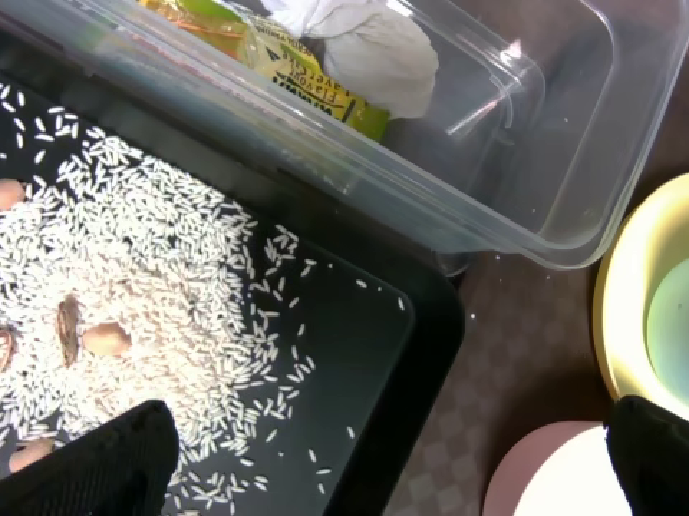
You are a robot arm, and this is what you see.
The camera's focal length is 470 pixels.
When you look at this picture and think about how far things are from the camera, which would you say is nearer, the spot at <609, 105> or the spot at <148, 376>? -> the spot at <609, 105>
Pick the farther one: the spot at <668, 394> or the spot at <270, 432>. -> the spot at <668, 394>
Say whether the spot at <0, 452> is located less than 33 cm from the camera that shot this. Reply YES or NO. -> YES
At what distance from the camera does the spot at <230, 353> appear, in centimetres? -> around 22.2 cm
